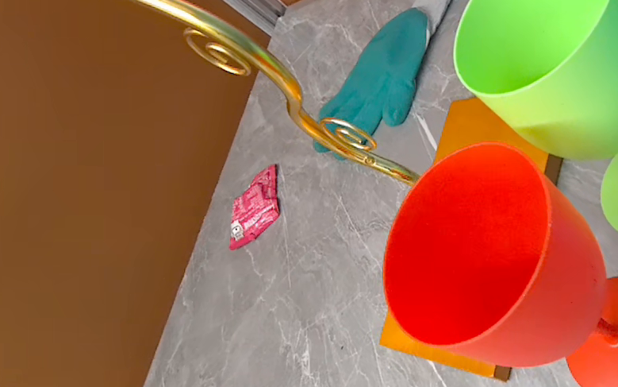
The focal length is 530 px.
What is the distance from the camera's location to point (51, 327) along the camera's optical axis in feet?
2.649

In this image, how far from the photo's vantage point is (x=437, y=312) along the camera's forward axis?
233mm

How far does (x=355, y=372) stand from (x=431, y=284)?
0.252 metres

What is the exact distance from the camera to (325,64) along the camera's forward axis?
748 millimetres

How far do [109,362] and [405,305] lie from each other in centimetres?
70.5

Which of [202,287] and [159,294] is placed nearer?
[202,287]

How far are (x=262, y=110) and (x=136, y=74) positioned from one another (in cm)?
18.0

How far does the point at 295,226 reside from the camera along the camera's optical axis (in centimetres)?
64.7

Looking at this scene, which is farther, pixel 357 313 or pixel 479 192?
pixel 357 313

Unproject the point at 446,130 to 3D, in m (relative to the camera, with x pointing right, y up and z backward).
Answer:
(0.122, 0.053, -0.469)

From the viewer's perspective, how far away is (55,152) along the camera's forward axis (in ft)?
2.698

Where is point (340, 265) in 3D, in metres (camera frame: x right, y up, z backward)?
(0.034, -0.069, -0.548)

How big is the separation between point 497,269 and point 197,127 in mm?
720

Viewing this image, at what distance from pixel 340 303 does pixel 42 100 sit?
50.4cm

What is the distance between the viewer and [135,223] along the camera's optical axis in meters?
0.866

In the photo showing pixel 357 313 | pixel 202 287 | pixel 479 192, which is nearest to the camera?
pixel 479 192

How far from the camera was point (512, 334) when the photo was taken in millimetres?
181

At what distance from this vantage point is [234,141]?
87.9 cm

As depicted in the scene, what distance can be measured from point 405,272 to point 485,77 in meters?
0.101

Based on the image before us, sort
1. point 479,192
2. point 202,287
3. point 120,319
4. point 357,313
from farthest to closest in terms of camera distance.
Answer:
1. point 120,319
2. point 202,287
3. point 357,313
4. point 479,192

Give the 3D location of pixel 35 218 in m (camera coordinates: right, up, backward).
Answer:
(-0.327, -0.037, -0.807)

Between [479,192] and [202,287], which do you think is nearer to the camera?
[479,192]

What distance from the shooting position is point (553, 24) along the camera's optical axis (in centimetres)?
26.8
